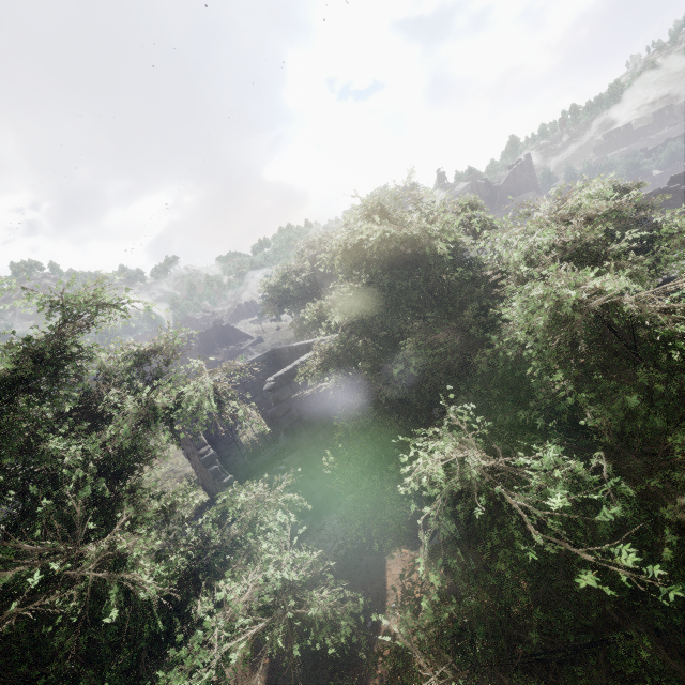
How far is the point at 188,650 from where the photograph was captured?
3.25 meters

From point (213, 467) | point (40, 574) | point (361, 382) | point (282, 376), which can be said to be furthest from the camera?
point (213, 467)

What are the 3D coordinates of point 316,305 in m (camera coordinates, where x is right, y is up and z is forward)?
(-0.57, 0.80, 7.41)

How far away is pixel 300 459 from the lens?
11211 millimetres

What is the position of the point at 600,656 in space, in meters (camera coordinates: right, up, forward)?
(1.74, -2.12, 2.31)

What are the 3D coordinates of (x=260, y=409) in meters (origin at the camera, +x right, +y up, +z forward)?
(-3.97, -3.24, 16.61)

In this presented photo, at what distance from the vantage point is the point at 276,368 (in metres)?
17.5

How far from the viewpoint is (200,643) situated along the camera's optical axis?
121 inches

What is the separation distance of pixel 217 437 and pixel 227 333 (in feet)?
141

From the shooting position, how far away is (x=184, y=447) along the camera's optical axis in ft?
45.9

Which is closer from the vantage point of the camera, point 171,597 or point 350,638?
point 171,597

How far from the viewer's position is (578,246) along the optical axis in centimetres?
454

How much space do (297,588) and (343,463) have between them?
223 cm

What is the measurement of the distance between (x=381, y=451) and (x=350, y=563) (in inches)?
201

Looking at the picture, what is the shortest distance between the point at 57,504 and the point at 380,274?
18.7ft

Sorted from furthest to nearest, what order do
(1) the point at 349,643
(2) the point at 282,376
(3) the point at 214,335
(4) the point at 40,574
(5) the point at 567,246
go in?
(3) the point at 214,335, (2) the point at 282,376, (1) the point at 349,643, (5) the point at 567,246, (4) the point at 40,574

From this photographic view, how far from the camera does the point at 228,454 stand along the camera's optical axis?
15.3 metres

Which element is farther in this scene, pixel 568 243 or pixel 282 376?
pixel 282 376

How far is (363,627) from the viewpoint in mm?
7719

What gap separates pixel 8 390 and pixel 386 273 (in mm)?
5612

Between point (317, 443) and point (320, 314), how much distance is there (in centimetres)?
637

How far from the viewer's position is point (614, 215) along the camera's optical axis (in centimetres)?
486

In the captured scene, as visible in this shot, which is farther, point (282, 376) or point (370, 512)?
point (282, 376)
